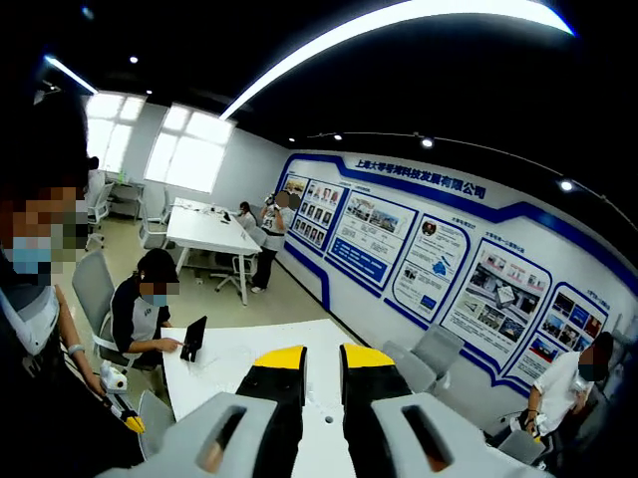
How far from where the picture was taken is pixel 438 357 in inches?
63.61

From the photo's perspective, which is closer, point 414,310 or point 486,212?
point 486,212

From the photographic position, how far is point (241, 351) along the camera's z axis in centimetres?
92.5

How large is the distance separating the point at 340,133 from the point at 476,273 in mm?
2675

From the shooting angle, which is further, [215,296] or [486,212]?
[215,296]

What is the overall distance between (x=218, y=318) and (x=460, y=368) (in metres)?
2.812

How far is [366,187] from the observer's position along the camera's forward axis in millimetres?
2984

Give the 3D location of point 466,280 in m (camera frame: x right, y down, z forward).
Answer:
(1.473, 0.348, 1.795)

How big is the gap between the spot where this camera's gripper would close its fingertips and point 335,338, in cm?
134.8

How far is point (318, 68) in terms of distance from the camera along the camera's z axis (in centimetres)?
171.3

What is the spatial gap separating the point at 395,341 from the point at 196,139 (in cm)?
526.4

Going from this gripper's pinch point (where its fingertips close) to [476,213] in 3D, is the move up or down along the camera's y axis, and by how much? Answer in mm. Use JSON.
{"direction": "up", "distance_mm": 413}

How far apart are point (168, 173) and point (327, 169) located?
3.473 m

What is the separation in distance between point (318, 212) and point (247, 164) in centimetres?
226.0

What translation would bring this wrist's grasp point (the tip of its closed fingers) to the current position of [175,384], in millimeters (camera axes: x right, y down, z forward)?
(-589, 490, 422)

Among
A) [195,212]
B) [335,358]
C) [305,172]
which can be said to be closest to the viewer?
[335,358]

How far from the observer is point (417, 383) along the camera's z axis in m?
1.016

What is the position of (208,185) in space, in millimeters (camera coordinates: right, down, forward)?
(-2580, -1380, 4134)

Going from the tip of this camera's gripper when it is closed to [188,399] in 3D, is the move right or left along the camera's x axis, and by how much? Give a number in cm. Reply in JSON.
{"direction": "left", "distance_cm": 51.6}

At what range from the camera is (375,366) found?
3.20 inches

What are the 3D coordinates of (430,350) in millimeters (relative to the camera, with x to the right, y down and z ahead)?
(1050, 1015, 1697)

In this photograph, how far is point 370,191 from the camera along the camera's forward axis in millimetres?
2923

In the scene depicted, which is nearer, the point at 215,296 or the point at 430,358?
the point at 430,358

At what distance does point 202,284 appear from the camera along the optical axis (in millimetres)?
2666

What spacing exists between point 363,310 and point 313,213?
1935 mm

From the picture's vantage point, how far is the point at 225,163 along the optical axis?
4.155 m

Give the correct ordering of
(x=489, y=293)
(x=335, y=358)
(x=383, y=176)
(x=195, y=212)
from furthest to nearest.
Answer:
(x=195, y=212) → (x=383, y=176) → (x=489, y=293) → (x=335, y=358)
